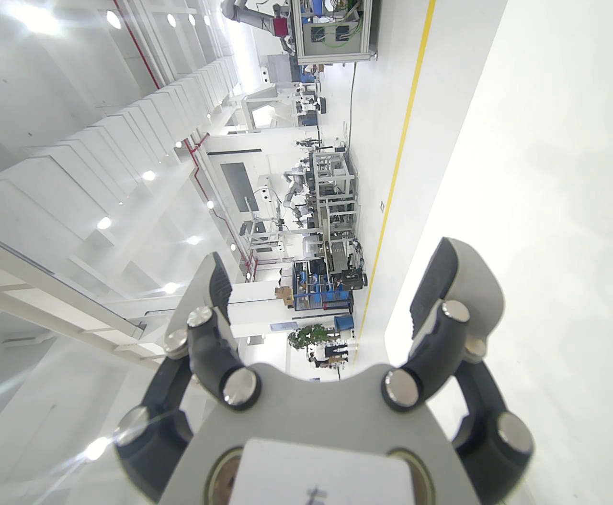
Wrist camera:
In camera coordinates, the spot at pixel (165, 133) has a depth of 3.59 m.
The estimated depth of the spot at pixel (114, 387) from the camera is 4.18 m.
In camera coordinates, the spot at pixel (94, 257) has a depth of 3.34 m.
